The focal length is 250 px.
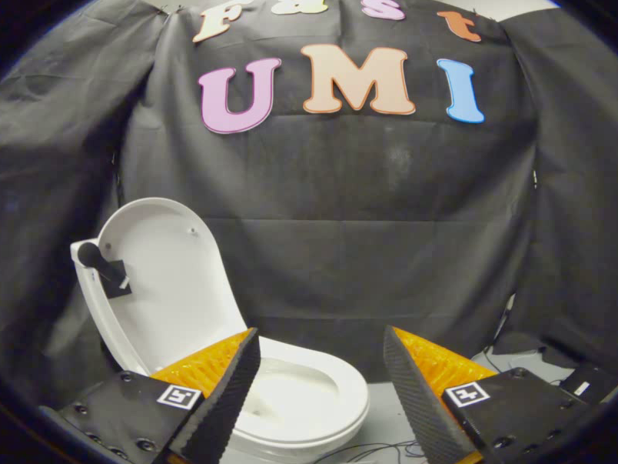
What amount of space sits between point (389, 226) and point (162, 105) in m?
0.98

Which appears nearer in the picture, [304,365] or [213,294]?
[304,365]

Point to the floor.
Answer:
[383,404]

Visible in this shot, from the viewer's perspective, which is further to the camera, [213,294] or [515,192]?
[515,192]

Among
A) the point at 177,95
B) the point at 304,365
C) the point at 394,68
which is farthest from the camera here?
the point at 177,95

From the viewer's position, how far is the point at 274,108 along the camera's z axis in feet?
2.26

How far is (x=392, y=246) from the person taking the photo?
781 mm

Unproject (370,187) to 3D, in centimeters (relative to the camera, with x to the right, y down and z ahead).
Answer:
(18.9, -15.9, 75.0)

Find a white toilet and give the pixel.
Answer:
(298, 404)

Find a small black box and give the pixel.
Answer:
[579, 383]

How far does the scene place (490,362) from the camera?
2.367ft

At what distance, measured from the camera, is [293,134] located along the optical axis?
0.71m

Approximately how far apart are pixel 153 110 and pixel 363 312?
1164 mm

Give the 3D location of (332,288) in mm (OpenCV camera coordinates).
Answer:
(75, 212, 807)

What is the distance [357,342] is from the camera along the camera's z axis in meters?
0.81

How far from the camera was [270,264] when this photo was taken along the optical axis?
0.80 metres

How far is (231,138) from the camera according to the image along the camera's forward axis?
0.74m

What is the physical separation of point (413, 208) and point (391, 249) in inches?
6.66

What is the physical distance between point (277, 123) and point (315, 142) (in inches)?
5.52

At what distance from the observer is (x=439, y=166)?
711 millimetres
